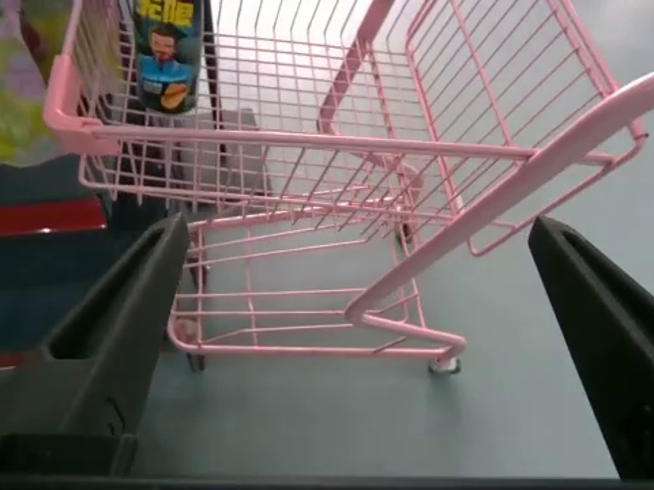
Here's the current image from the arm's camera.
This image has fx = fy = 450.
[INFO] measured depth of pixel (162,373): 37 inches
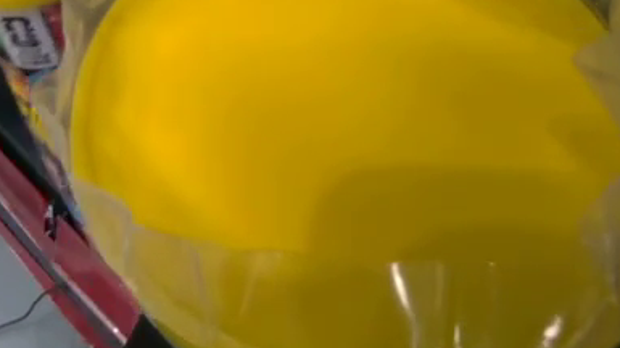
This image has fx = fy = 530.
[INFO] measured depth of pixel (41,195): 14 inches
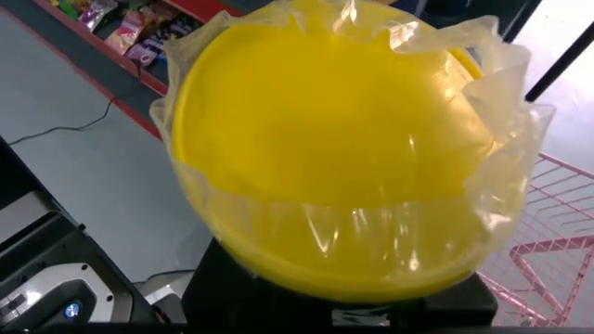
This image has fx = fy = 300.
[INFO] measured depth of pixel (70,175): 56 inches
